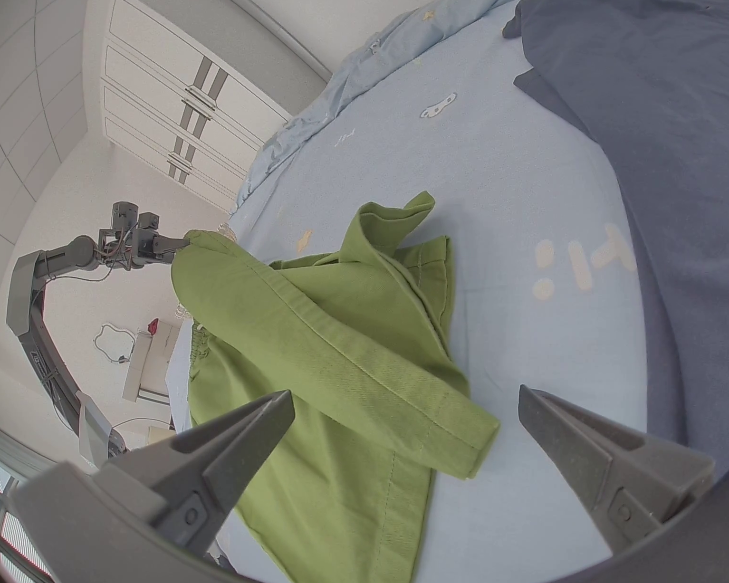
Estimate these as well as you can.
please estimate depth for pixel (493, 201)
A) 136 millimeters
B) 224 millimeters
A)
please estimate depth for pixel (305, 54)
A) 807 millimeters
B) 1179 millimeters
B)
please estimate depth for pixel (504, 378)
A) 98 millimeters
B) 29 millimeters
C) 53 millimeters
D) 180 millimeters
A)
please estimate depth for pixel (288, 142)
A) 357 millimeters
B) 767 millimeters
B)
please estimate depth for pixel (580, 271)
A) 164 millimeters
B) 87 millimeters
B)
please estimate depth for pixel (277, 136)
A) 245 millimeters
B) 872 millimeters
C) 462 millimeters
B)
